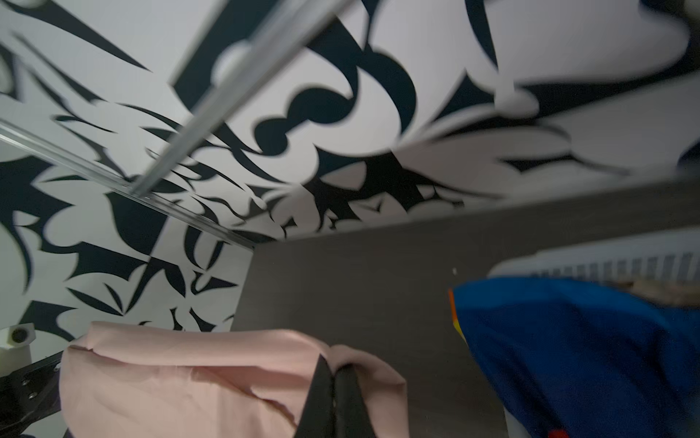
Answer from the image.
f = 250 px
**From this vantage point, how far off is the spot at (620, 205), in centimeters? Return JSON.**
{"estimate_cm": 34.1}

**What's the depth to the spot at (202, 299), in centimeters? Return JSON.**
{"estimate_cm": 82.5}

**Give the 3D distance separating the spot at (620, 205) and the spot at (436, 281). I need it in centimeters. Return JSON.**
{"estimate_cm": 27.2}

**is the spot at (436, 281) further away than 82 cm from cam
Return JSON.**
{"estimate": false}

